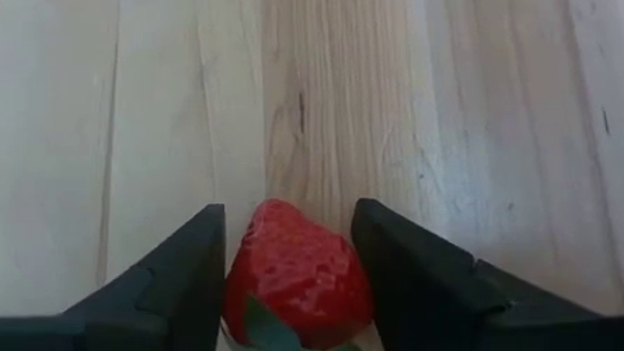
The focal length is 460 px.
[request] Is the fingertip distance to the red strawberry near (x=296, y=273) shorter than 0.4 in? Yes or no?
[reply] no
